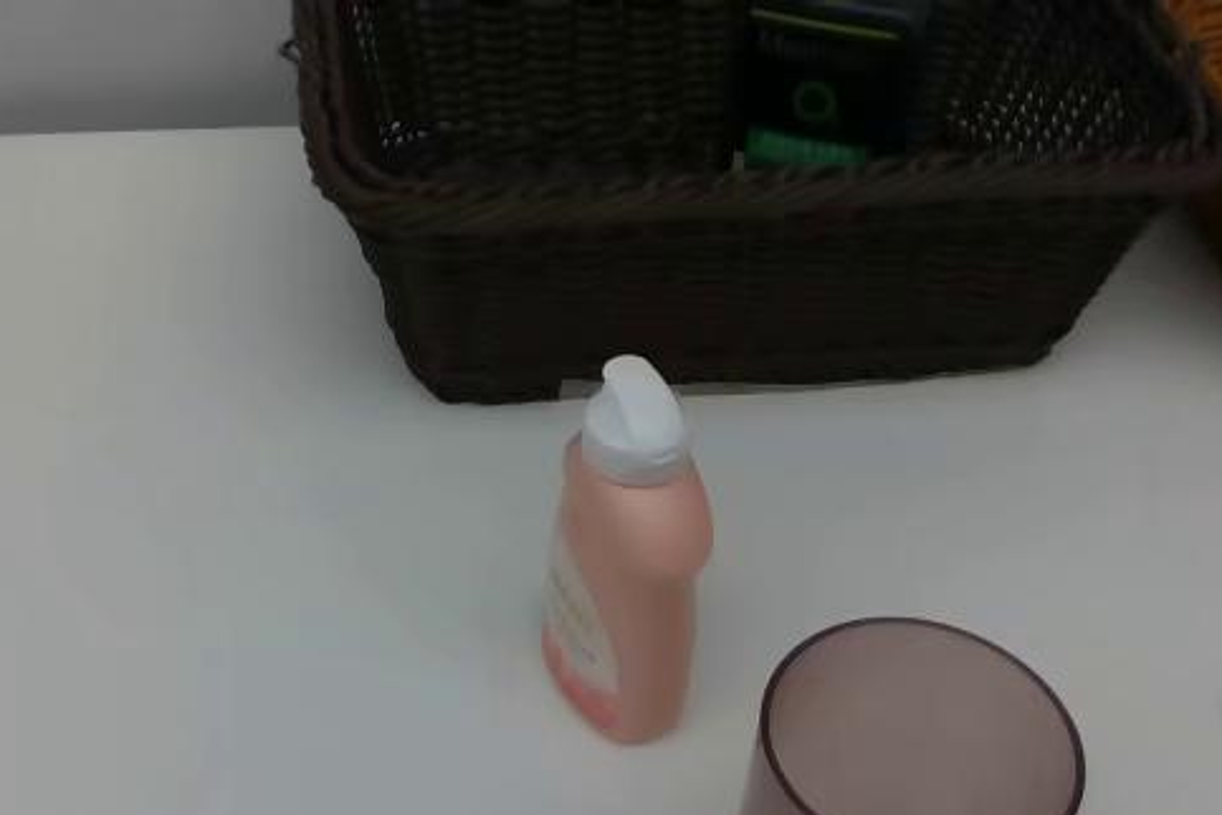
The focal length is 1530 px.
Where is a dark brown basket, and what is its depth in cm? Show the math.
Pixel: (740, 254)
Edges: (332, 202), (1170, 202)
Size in the image = 1170 - 332 = 838 px
True size ≈ 26.1 cm
Depth = focal length * true size / size in the image = 1530 * 26.1 / 838 = 47.7 cm
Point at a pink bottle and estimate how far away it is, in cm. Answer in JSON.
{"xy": [626, 596], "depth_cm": 41.9}
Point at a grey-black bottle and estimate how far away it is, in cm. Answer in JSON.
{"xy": [828, 87], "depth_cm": 52.7}
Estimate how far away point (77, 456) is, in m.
0.54
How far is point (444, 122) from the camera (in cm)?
65.8
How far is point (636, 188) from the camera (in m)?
0.47
